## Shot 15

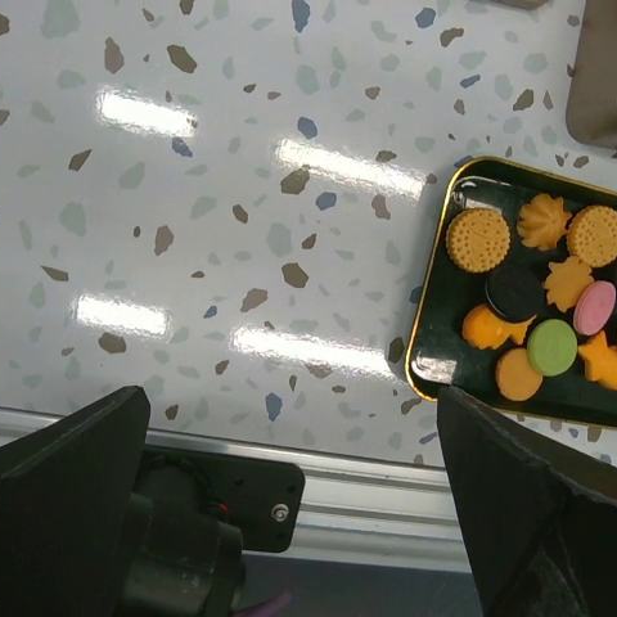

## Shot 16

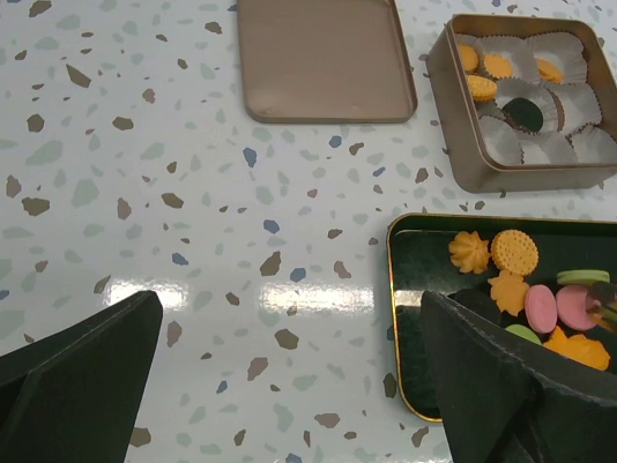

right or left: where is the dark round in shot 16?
right
